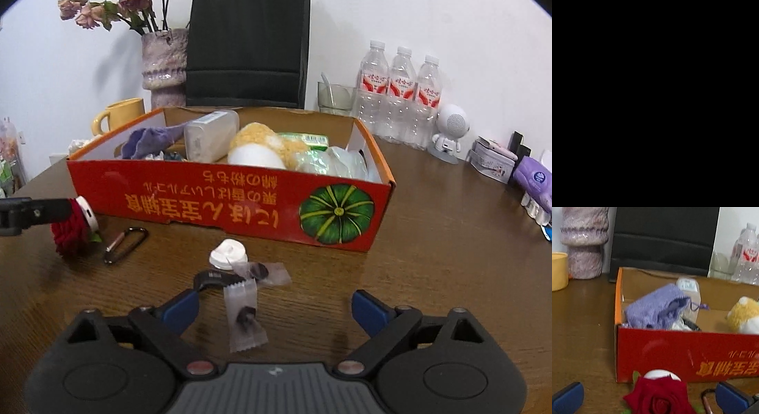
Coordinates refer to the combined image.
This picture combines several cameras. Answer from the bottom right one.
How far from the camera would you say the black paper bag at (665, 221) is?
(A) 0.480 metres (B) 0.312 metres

A

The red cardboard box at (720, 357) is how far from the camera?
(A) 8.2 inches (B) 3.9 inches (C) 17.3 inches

A

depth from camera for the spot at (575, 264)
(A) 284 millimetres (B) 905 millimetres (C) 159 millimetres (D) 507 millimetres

D

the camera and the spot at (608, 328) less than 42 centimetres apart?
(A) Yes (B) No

A

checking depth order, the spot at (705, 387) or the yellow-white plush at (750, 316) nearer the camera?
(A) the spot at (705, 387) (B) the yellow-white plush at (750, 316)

A

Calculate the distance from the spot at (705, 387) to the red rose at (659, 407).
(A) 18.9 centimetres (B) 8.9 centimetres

B

